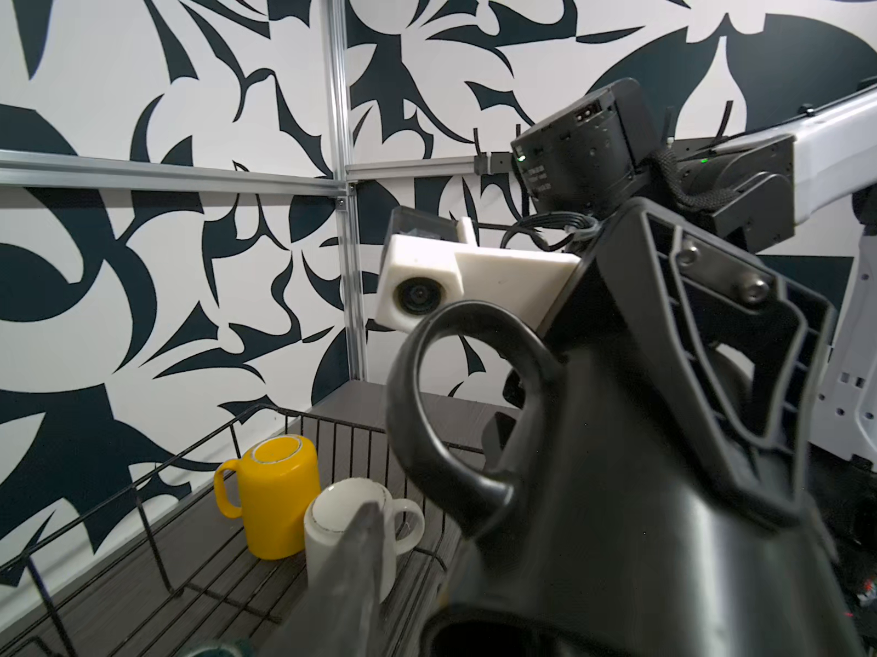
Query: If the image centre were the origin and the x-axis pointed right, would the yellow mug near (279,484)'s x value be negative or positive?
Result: negative
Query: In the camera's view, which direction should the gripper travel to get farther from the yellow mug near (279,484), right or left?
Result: right
